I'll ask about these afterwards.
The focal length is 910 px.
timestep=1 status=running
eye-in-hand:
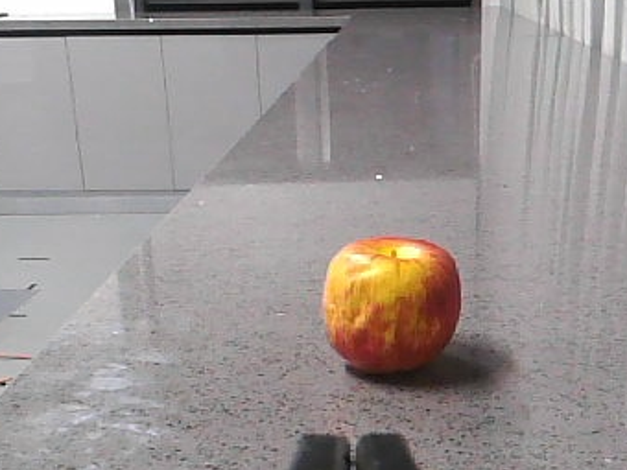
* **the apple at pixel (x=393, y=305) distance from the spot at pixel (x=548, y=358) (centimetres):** 10.0
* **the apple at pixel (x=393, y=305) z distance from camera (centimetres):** 43.5
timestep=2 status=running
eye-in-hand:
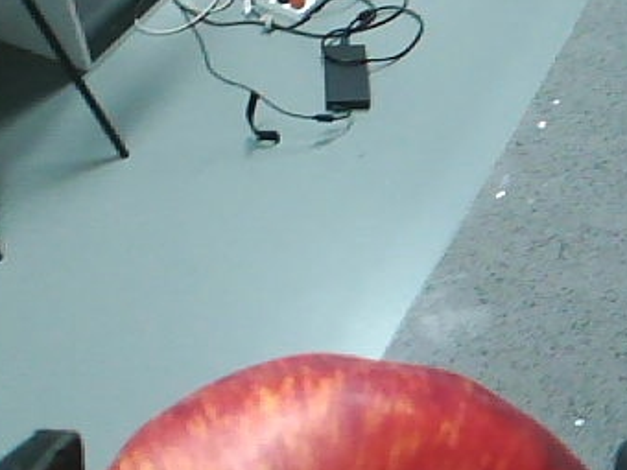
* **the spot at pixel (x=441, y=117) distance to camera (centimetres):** 203.1
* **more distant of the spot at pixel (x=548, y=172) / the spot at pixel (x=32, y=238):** spot at pixel (x=32, y=238)
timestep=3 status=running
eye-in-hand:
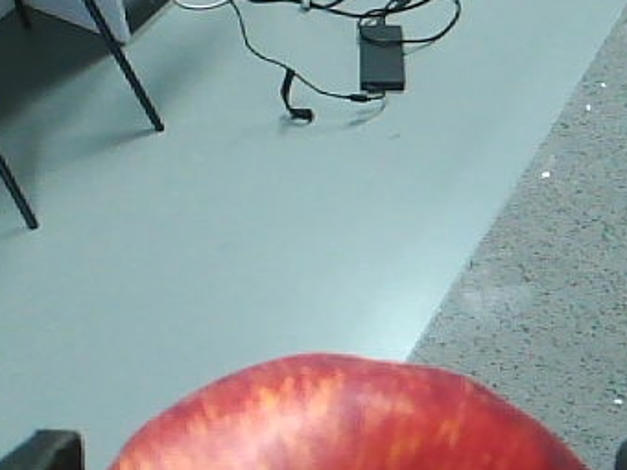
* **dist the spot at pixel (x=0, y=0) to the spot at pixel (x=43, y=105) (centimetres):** 34.7
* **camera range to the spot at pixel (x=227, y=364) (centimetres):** 161.5
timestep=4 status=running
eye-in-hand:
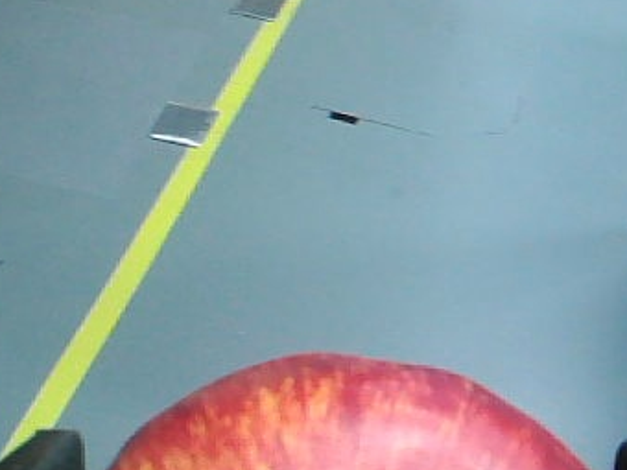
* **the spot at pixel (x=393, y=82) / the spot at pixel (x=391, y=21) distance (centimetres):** 21.4
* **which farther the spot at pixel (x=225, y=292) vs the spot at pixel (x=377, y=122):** spot at pixel (x=377, y=122)
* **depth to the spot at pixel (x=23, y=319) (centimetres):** 162.8
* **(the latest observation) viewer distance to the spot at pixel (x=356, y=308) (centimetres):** 160.4
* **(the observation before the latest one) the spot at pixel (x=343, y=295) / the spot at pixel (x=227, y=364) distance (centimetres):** 25.3
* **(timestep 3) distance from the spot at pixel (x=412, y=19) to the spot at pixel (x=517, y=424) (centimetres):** 220.4
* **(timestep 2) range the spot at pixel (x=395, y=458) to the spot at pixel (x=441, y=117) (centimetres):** 197.7
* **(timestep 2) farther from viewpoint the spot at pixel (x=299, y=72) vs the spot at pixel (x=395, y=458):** spot at pixel (x=299, y=72)
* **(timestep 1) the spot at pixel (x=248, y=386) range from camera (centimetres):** 45.9
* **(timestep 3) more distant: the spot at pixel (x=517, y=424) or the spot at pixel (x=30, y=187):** spot at pixel (x=30, y=187)
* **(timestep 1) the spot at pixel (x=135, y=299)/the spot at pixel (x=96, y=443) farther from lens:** spot at pixel (x=135, y=299)
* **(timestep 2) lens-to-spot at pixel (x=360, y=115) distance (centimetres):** 204.5
